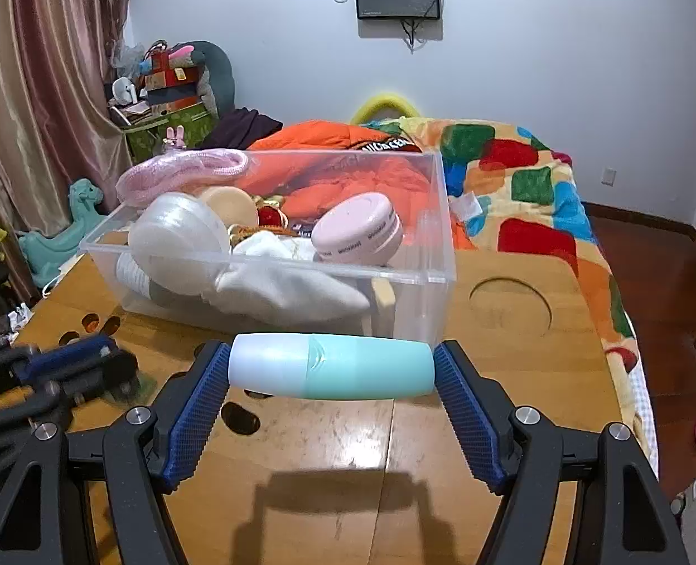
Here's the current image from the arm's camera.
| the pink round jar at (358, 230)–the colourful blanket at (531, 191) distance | 579mm |
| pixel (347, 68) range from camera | 1514mm |
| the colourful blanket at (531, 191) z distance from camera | 626mm |
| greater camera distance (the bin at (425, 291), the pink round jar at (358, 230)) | The pink round jar |
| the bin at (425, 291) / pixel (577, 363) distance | 141mm |
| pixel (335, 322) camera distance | 202mm |
